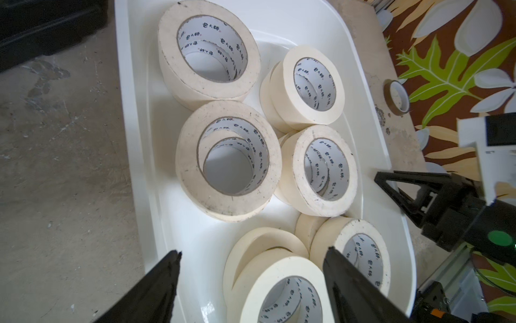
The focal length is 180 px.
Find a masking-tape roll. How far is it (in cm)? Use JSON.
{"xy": [355, 238], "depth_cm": 23.9}
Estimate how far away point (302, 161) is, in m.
0.224
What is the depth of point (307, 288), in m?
0.196
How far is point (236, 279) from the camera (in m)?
0.195
